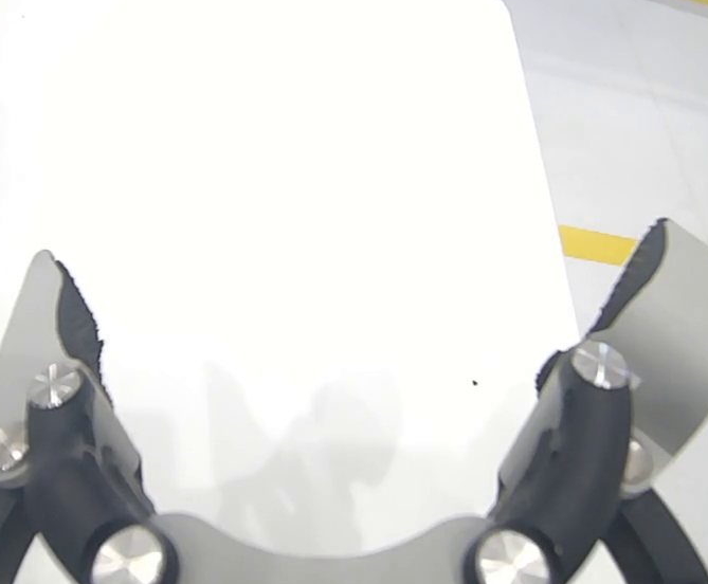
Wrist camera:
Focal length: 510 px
Question: does the camera sit more than 2500 millimeters from point (706, 67)
Answer yes or no.
Answer: no

Question: how far apart point (419, 402) and point (322, 181)
Answer: 122 millimeters

Question: From where this photo was taken, how far away is the table located at (289, 116)? Not visible? Then just say "none".
Answer: 282 millimeters

